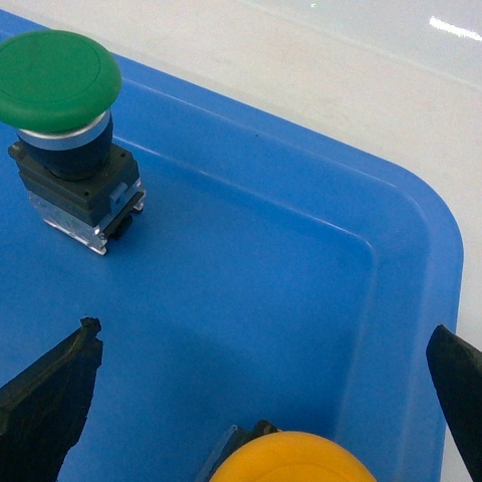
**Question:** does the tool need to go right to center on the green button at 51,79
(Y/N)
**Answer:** N.

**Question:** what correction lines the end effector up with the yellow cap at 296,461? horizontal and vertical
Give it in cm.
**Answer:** Right by 0.5 centimetres and down by 0.1 centimetres.

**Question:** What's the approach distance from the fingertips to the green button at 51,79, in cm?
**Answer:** About 4.4 centimetres.

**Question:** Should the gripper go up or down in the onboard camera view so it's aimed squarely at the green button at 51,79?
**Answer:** Up.

